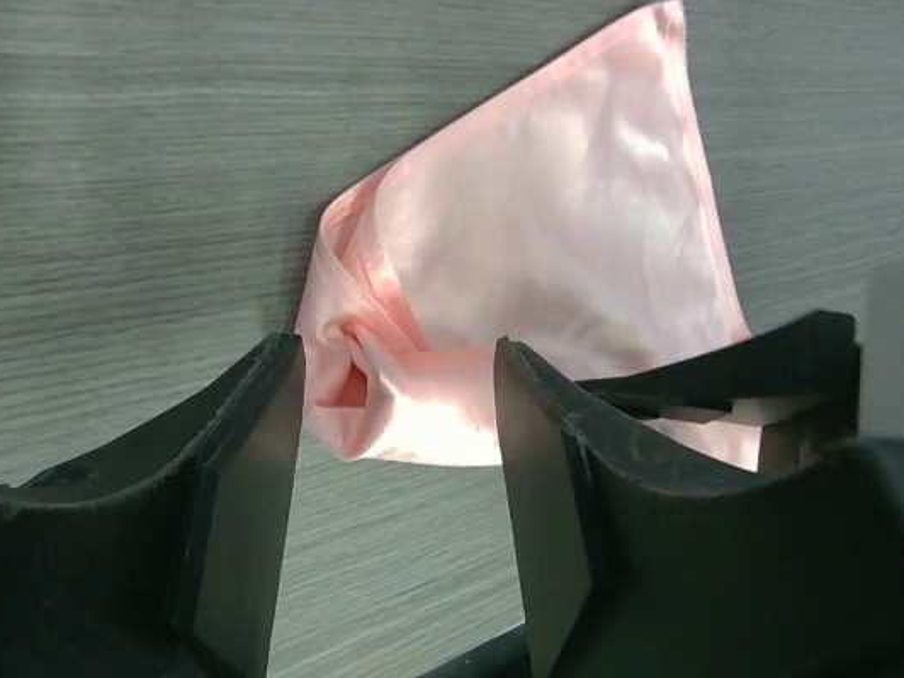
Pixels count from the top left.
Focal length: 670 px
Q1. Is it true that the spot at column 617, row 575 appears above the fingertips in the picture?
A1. No

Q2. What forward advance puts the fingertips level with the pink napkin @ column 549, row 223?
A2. 98mm

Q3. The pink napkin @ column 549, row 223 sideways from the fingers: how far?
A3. Right by 57mm

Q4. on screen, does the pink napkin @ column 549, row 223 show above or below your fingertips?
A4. Above

